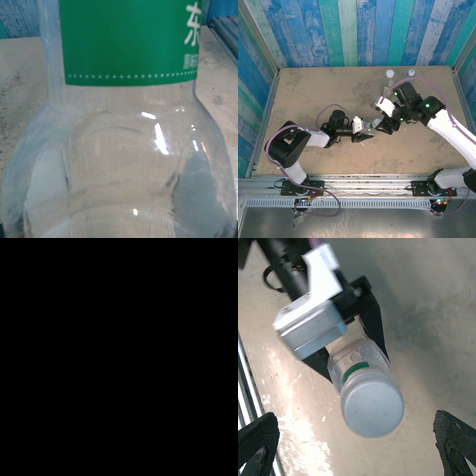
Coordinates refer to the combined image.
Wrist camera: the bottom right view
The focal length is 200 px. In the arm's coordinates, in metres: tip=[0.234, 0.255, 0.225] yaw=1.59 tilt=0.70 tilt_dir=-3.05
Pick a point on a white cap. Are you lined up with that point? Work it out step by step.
White cap: pixel (373, 408)
Where the gripper would land if lowered vertically: (358, 417)
Error right in the picture: about 0.009 m
Error up in the picture: about 0.006 m
Picture right, in the arm's axes = (cos(yaw), sin(yaw)) = (cos(1.59), sin(1.59)) = (-0.019, 1.000)
Picture up, in the arm's axes = (-sin(yaw), cos(yaw)) = (-1.000, -0.019)
Move = error right * picture right + error up * picture up = 0.009 * (-0.019, 1.000) + 0.006 * (-1.000, -0.019) = (-0.006, 0.009) m
Goal = tip + move = (0.234, 0.255) + (-0.006, 0.009) = (0.228, 0.264) m
Length of the move = sqrt((-0.006)^2 + 0.009^2) = 0.011 m
Lined up (within 0.02 m)? 0.011 < 0.02, so yes
